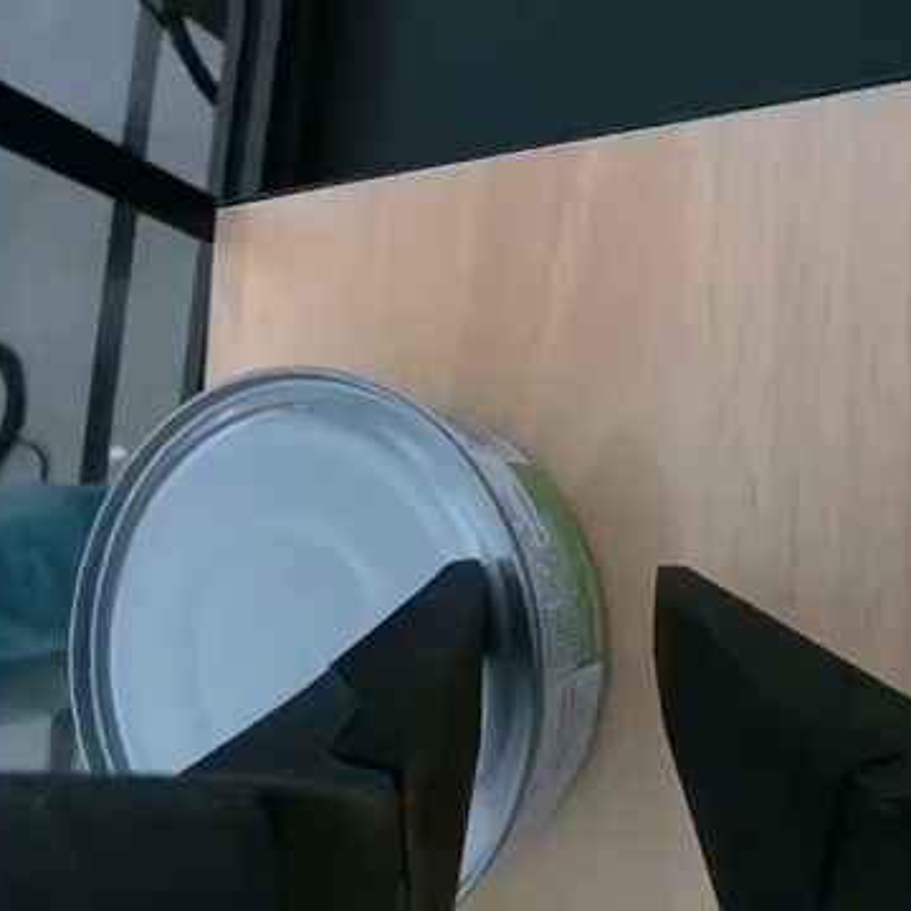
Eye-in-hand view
How do I reposition the tool tip sideways and up or down so it's aimed at the green-labelled tin at pixel (322, 621)? left: 3.6 cm, down: 0.6 cm
How much more must the gripper move forward for its fingers to be level with the green-labelled tin at pixel (322, 621)? 0.7 cm
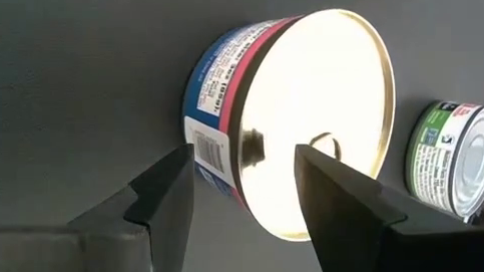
How do I reposition the tool tip sideways and up or down so it's aimed at the gold-topped tin at pixel (306, 123)? right: 2.3 cm, up: 1.0 cm
How much more must the gripper move forward for its fingers to be level with the gold-topped tin at pixel (306, 123)? 1.1 cm
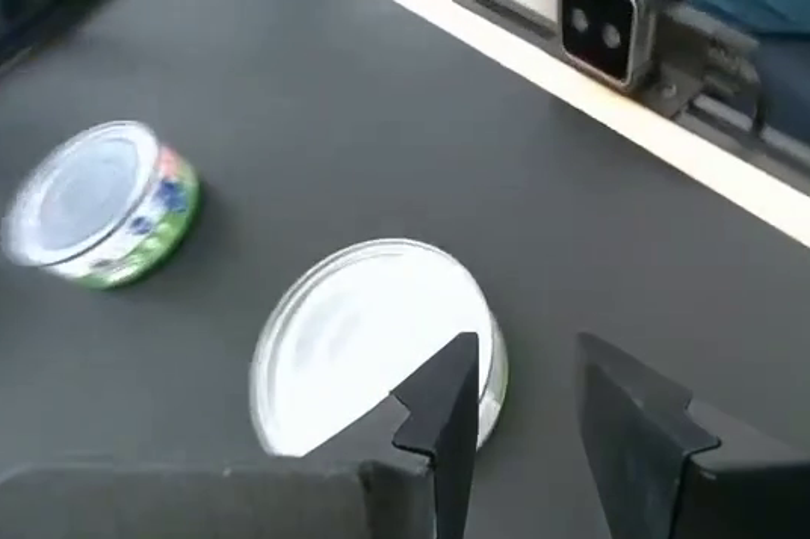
How do I reposition the tool tip sideways and up or down so it's aimed at the pale-topped tin at pixel (374, 363)? left: 4.5 cm, down: 2.6 cm
How much more must the gripper move forward for its fingers to be level with the pale-topped tin at pixel (374, 363)? 4.5 cm
